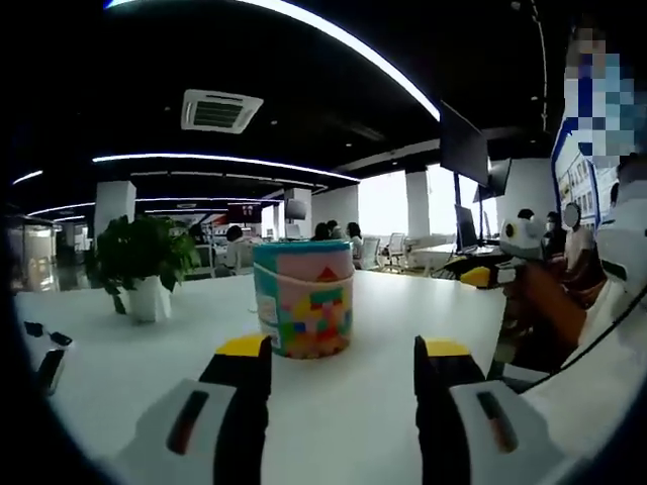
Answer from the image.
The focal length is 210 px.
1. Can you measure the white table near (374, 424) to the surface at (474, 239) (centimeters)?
About 123.9cm
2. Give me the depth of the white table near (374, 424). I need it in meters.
About 0.179m
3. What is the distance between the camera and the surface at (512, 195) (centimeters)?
About 323.3cm
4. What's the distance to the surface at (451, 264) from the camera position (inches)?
About 12.7in
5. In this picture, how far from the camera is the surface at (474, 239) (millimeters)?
About 1104mm
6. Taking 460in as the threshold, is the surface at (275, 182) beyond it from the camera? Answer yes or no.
No
